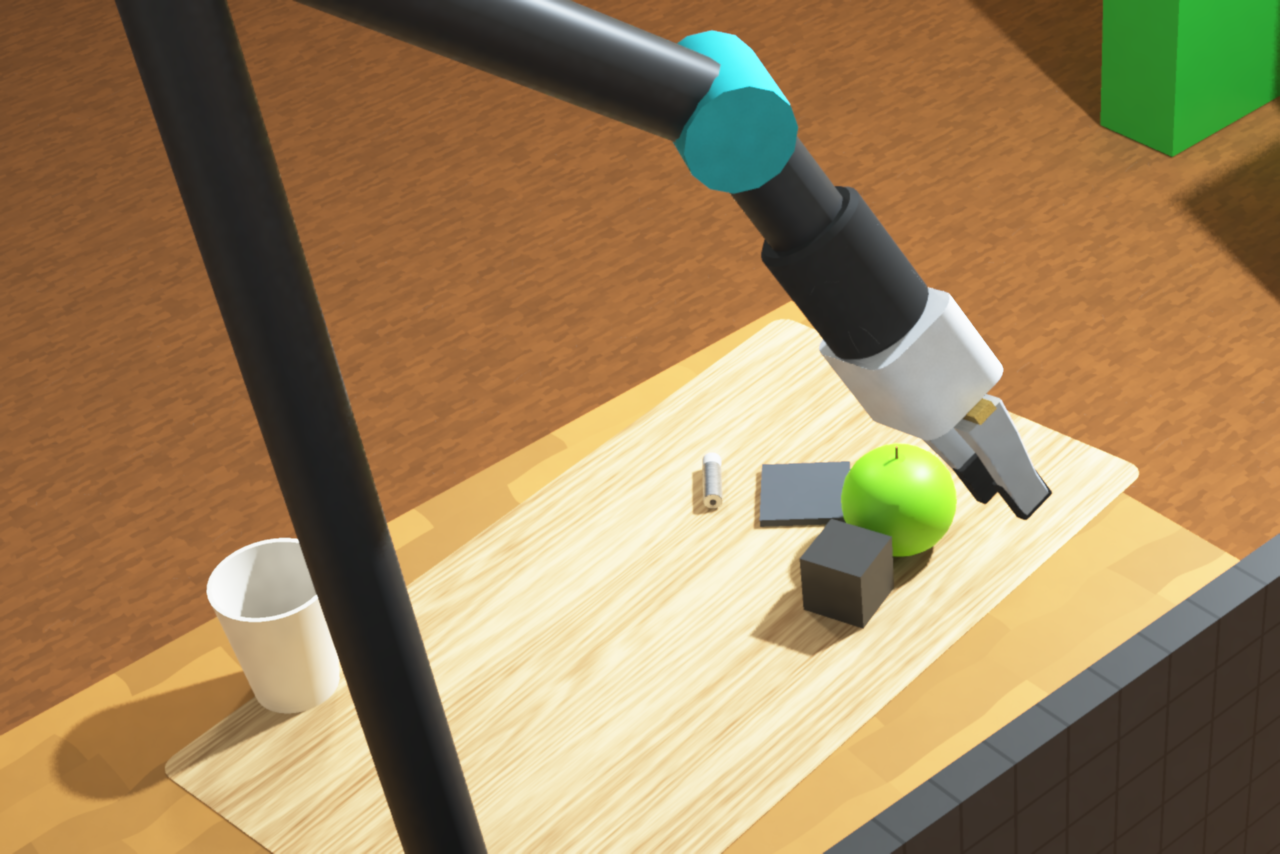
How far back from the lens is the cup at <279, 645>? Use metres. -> The camera is 1.51 m from the cup at <279, 645>.
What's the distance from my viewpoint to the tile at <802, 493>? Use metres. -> 1.68 m or so.
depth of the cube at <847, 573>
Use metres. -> The camera is 1.55 m from the cube at <847, 573>.
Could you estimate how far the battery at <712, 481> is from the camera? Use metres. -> It's roughly 1.69 m from the lens.
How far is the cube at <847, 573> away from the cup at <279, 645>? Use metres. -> Approximately 0.38 m.
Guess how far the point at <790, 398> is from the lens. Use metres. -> Around 1.79 m.
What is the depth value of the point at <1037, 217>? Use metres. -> It's roughly 3.26 m from the lens.
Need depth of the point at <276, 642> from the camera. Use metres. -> It's 1.51 m away.
